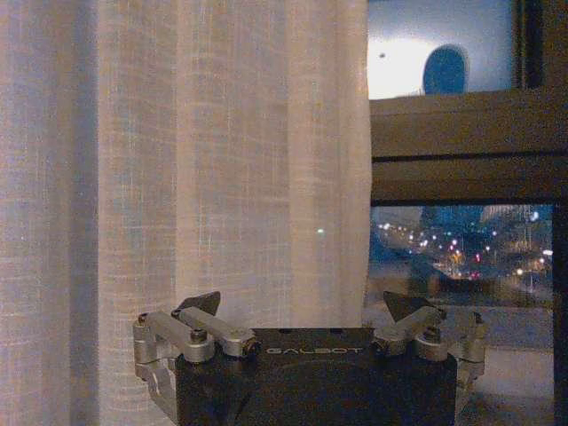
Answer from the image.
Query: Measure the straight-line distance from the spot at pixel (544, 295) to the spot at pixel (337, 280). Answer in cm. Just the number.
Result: 29.1
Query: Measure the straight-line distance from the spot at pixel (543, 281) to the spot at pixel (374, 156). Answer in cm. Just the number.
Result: 24.8
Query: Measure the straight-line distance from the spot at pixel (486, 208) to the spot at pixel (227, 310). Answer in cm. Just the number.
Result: 31.7
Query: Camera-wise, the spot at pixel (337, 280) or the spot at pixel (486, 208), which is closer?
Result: spot at pixel (337, 280)
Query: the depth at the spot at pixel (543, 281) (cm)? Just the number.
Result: 40.7
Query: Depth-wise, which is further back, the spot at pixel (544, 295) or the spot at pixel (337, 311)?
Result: spot at pixel (544, 295)
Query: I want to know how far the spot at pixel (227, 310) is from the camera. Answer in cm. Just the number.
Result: 30.3
